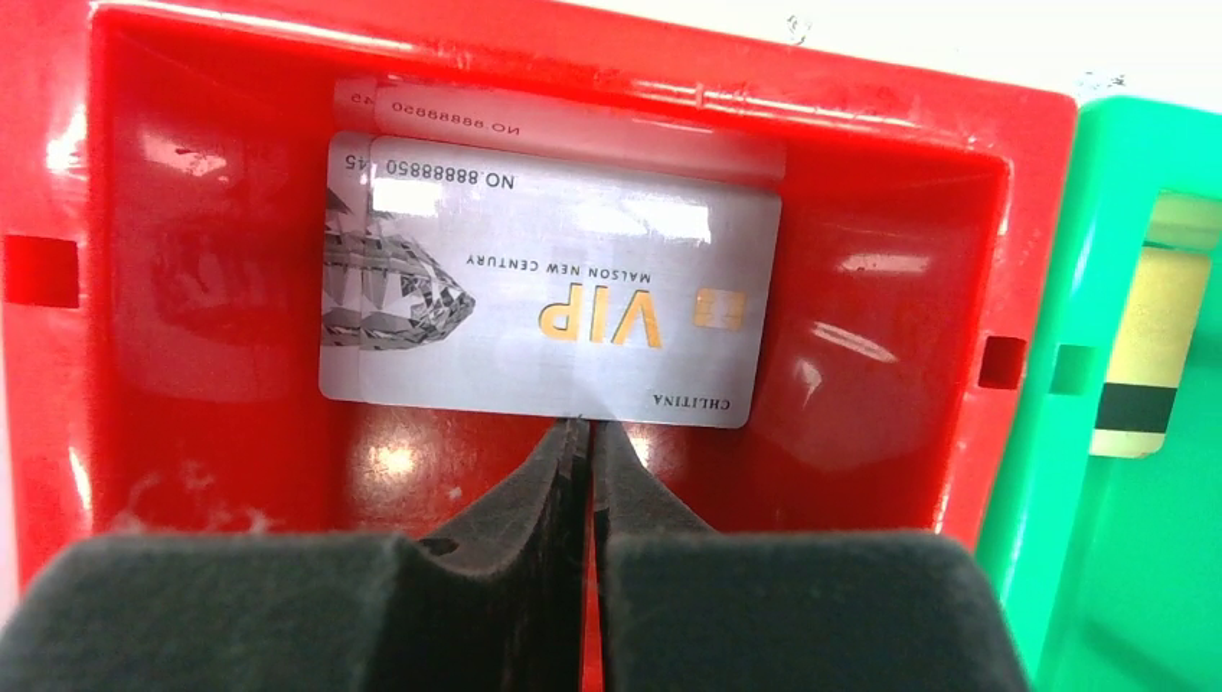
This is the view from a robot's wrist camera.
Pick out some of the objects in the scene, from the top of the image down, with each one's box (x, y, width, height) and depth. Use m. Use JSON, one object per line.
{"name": "red plastic bin", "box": [0, 0, 1075, 582], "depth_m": 0.078}
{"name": "silver VIP card", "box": [357, 137, 423, 291], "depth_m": 0.133}

